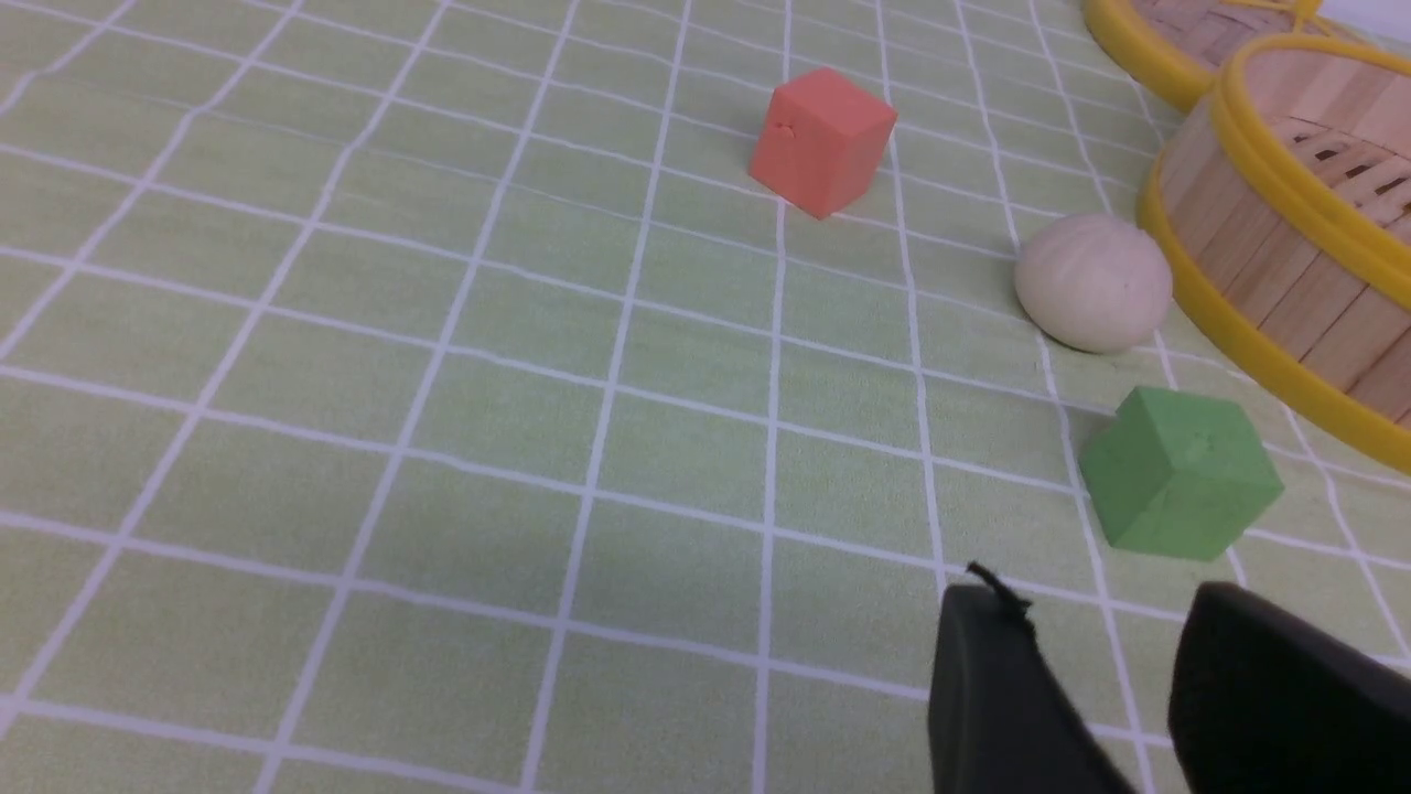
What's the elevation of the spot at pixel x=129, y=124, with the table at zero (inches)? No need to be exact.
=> 0
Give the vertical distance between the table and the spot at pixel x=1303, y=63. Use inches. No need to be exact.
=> 2
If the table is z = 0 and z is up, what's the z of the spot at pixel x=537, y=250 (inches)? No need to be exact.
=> 0
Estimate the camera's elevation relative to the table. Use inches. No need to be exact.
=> 8
